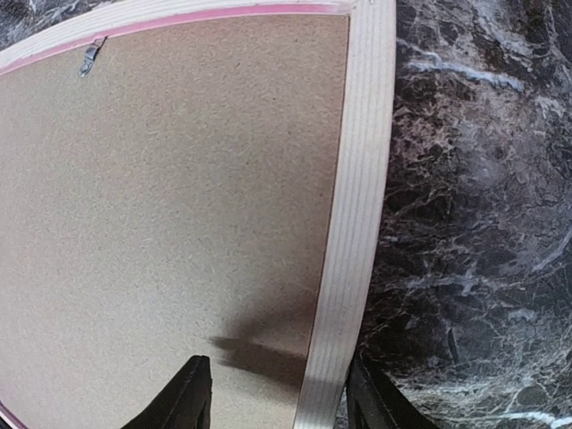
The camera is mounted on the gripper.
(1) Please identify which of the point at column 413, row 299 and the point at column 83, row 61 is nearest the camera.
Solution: the point at column 413, row 299
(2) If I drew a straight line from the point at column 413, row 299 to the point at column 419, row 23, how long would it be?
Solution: 10.2 centimeters
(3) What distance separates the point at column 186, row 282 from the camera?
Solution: 11.4 centimeters
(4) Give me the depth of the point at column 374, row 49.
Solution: 9.1 centimeters
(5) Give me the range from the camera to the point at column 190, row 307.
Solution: 11.5 centimeters
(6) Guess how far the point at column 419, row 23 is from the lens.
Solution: 9.0 centimeters
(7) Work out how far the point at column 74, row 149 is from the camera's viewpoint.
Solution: 12.4 centimeters
